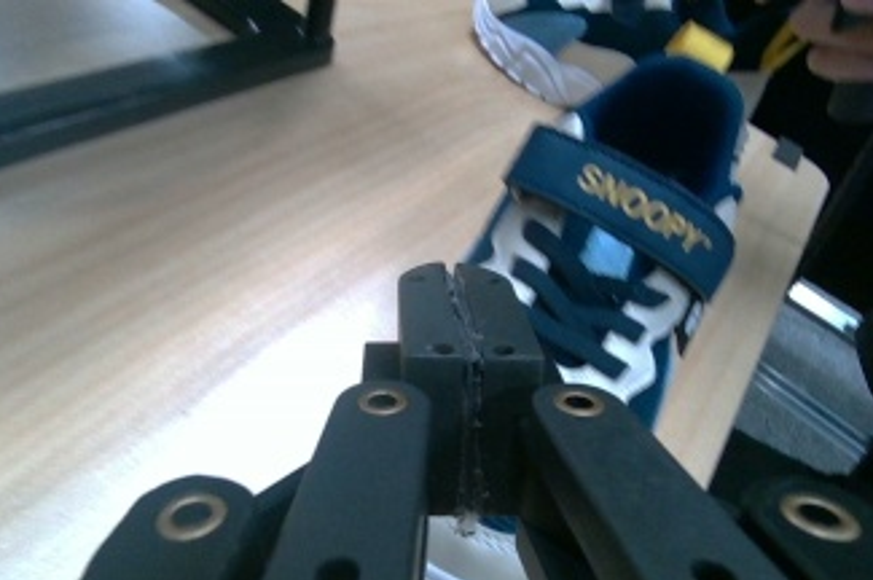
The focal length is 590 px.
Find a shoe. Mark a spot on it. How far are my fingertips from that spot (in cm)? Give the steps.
Where the fingertips would meet: pixel (462, 332), depth ≈ 11.2 cm
Shoe: pixel (562, 46), depth ≈ 37.4 cm
Ahead = object depth - fingertip depth = 37.4 - 11.2 = 26.2 cm
Right of the fingertips ≈ 8.8 cm
Down from the fingertips ≈ -18.0 cm
Straight-line distance = sqrt(ahead^2 + right^2 + down^2) = sqrt(26.2^2 + 8.8^2 + (-18.0)^2) = 33.0 cm
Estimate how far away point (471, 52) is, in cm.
41.1
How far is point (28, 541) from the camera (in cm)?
15.0
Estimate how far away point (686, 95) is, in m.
0.211
